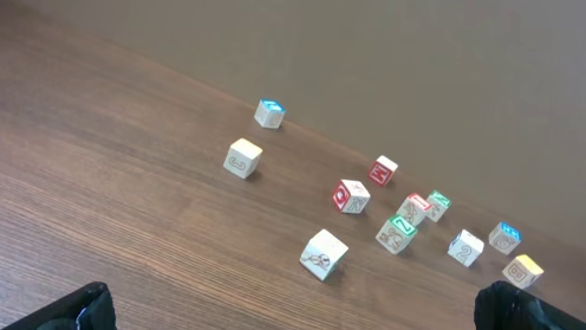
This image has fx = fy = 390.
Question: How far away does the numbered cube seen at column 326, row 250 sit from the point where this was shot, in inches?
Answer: about 13.7 inches

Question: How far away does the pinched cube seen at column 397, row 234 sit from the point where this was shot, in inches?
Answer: about 17.0 inches

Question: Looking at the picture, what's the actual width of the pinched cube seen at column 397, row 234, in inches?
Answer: about 1.5 inches

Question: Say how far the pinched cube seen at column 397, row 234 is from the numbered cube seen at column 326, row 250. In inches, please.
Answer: about 4.7 inches

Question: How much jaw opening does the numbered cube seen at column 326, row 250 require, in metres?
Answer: about 0.031 metres

